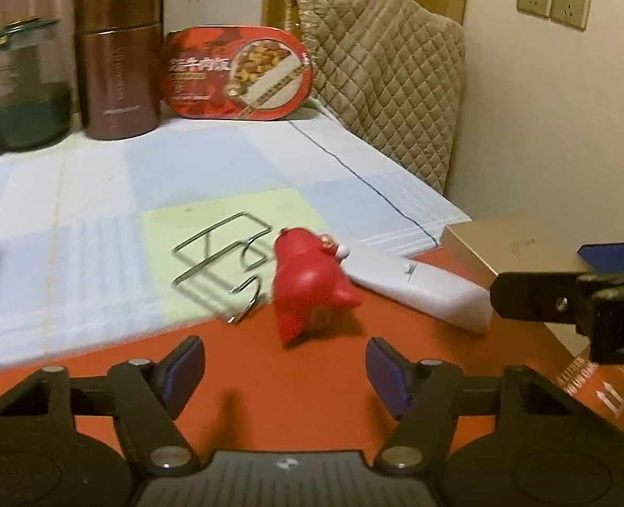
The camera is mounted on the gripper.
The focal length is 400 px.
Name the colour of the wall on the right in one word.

White

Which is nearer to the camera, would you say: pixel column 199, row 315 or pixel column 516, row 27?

Pixel column 199, row 315

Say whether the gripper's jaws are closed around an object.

No, they are open.

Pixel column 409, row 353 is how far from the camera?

230 mm

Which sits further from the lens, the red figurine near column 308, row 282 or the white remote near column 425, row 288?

The white remote

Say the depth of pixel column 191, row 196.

343 mm

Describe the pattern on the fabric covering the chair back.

The beige fabric has a quilted diamond pattern.

